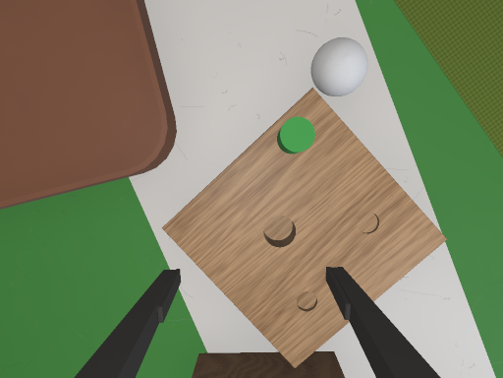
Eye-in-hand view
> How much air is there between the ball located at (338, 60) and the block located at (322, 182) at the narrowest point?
about 0.7 centimeters
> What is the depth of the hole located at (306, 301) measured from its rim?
about 0.4 centimeters
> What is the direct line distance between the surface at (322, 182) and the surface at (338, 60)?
about 8.2 centimeters
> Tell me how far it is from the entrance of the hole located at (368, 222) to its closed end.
about 0.3 centimeters
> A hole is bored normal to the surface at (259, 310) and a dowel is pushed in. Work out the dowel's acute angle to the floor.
about 90 degrees
